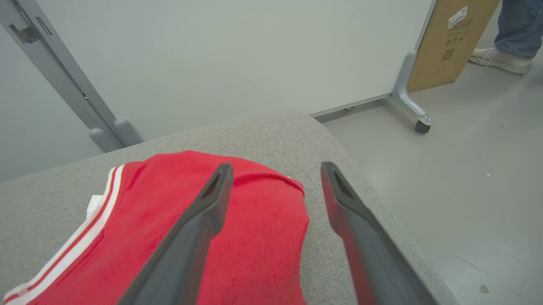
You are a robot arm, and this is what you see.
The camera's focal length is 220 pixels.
Q1. What is the direct line distance between the spot at pixel (68, 237) and the spot at pixel (358, 53)? In cm, please. Reply in plain English.
A1. Measured point to point, the spot at pixel (68, 237) and the spot at pixel (358, 53) are 72.7 cm apart.

Q2. The spot at pixel (382, 55) is it farther from camera than the spot at pixel (68, 237)? Answer yes or no.
A2. yes

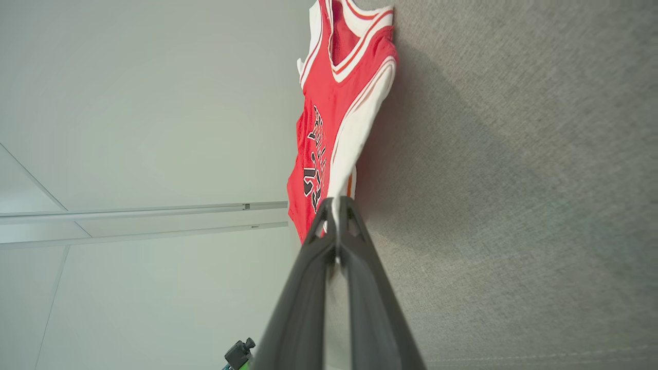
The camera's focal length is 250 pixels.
Q3. What is the direct line distance between the spot at pixel (373, 198) and the spot at pixel (375, 180)? In cm, please. Reply in plain English.
A3. Measured point to point, the spot at pixel (373, 198) and the spot at pixel (375, 180) are 1.8 cm apart.

Q4. The spot at pixel (375, 180) is it farther from camera than the spot at pixel (401, 85)? Answer yes or no.
A4. yes

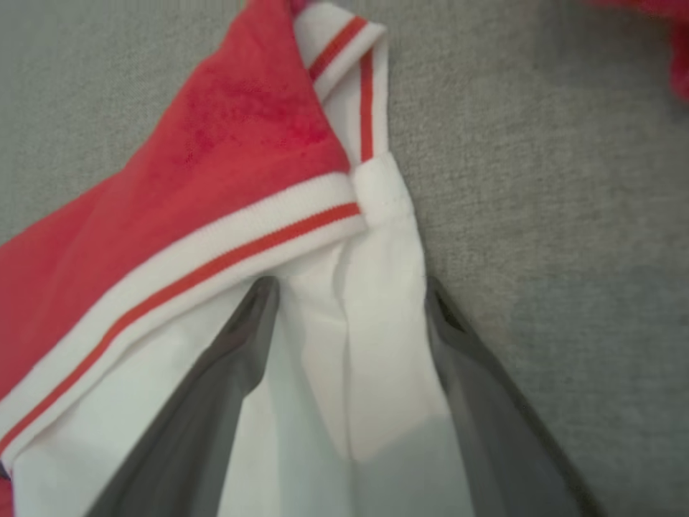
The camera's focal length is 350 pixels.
Q5. What is the direct line distance between the spot at pixel (621, 408) and the spot at pixel (631, 155)? In cm, please. Reply in plain English.
A5. Measured point to point, the spot at pixel (621, 408) and the spot at pixel (631, 155) are 5.1 cm apart.

Q6. The spot at pixel (621, 408) is it farther from camera than the spot at pixel (30, 234)? Answer yes or no.
A6. no

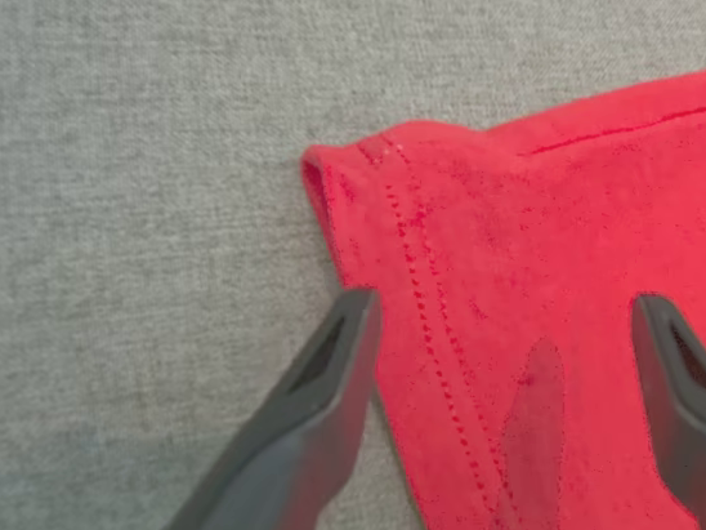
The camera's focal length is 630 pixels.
Q7. What is the direct line distance between the spot at pixel (524, 194) and the hem at (424, 378)? In cm, please. Reply in plain English.
A7. Measured point to point, the spot at pixel (524, 194) and the hem at (424, 378) are 4.5 cm apart.

